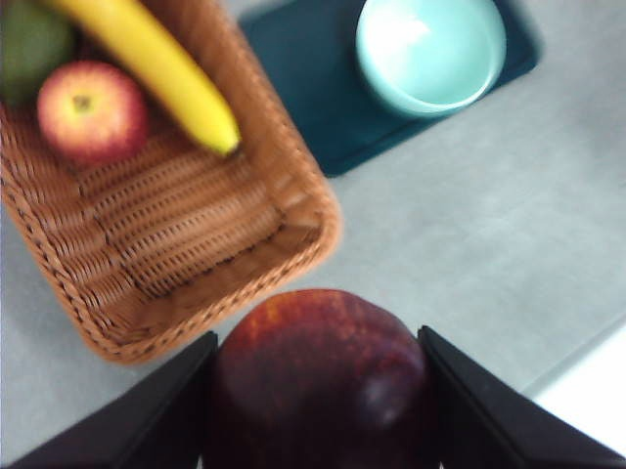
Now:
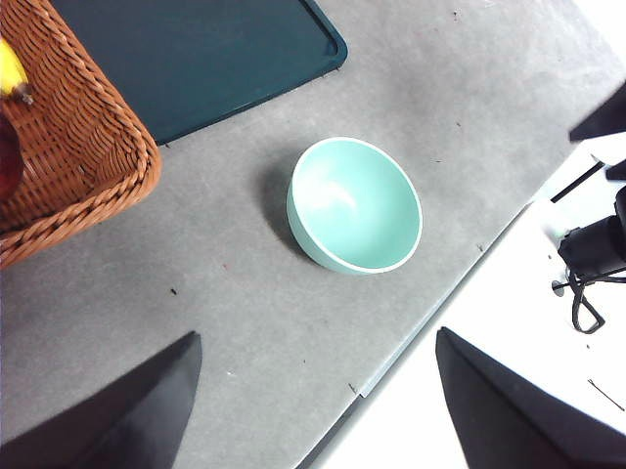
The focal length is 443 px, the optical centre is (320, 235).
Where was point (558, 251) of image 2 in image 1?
out of view
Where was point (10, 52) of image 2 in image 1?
[227, 115]
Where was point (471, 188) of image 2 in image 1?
out of view
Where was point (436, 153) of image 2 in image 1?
out of view
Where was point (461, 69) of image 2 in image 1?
out of view
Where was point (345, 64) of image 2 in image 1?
[538, 67]
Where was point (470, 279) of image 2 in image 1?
out of view
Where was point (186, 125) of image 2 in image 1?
[362, 157]
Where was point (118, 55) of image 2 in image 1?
[309, 85]
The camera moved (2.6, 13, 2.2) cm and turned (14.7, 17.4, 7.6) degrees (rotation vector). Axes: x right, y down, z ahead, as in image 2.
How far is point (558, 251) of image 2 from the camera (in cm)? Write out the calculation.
In image 1: out of view, so can't triangulate
Depth by eye ≈ 53.7 cm
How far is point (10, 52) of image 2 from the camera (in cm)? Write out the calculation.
In image 1: (227, 115)
Lens distortion: small
With the camera's turn undone = (227, 115) rotated by (-14.7, -17.4, -7.6) degrees = (68, 249)
Disparity in y = 249 − 52 = 197 px
Pixels from centre = 249 − 235 = 14 px
Depth = (focal length × move down − pixels from centre × move ahead) / disparity = (443 × 13 − 14 × 2.2) / 197 = (5759 − 30.8) / 197 = 5728.2 / 197 = 29.1 cm
